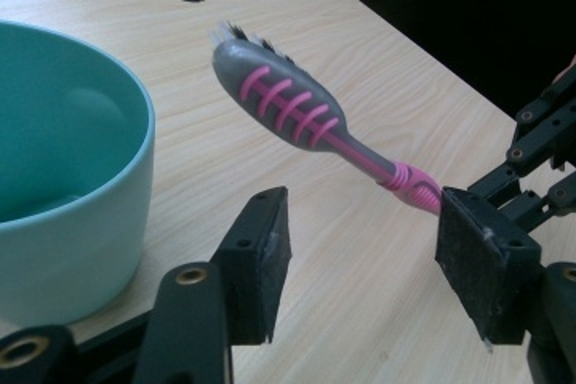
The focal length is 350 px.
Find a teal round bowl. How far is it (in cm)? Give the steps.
Location: (72, 112)
Edges: (73, 39), (73, 320)
Size in pixels = 320 − 39 = 281 px
Real size ≈ 11.9 cm
Distance from the camera = focal length × real size / size in pixels = 350 × 11.9 / 281 = 14.8 cm
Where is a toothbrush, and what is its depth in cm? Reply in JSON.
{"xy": [312, 127], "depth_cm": 7.0}
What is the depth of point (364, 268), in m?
0.240
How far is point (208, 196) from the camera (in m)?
0.227
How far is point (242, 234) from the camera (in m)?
0.077
